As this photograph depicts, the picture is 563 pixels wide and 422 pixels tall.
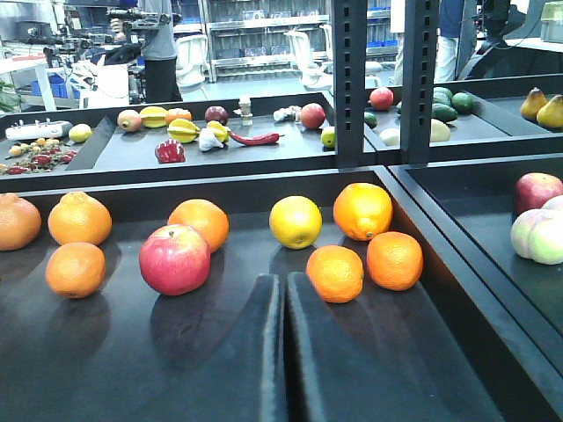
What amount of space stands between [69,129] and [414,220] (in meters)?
1.290

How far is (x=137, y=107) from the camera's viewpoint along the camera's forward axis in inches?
61.56

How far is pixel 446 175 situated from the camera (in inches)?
32.38

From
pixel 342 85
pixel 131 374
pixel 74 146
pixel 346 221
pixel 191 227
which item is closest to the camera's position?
pixel 131 374

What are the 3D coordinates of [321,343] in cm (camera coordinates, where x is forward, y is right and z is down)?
(8.2, 0.8, 2.7)

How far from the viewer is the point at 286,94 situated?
1562 millimetres

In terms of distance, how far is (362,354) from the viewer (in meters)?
0.078

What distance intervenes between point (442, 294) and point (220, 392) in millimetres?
511

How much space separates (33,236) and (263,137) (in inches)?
25.82

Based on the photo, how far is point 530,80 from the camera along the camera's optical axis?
1570mm

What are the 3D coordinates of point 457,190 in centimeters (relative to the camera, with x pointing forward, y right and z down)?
(83.6, 34.1, -1.5)

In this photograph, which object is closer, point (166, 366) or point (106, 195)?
point (166, 366)

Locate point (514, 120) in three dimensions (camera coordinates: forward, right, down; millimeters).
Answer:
(1188, 635, -212)

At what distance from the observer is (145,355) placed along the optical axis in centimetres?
50.1

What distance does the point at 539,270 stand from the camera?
1.989ft

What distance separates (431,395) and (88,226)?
1.856ft

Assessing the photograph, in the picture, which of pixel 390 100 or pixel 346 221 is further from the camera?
pixel 390 100

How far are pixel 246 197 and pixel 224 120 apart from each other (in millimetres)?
683

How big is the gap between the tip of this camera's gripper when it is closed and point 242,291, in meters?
0.500

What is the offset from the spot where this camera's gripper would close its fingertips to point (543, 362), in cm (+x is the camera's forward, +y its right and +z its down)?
(24.5, 22.0, 10.7)

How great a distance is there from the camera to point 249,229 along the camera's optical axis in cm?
78.5

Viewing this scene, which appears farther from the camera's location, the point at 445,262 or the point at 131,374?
the point at 445,262

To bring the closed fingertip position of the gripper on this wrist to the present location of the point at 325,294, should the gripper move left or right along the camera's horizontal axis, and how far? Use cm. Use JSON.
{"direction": "right", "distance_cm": 5.6}

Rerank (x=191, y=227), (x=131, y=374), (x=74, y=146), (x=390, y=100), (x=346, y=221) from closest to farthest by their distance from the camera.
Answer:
(x=131, y=374), (x=191, y=227), (x=346, y=221), (x=74, y=146), (x=390, y=100)

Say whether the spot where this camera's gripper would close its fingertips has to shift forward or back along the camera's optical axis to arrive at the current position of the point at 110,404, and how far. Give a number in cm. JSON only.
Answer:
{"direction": "forward", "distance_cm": 32.0}

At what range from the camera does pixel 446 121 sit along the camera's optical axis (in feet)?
4.303

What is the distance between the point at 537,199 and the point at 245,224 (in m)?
0.493
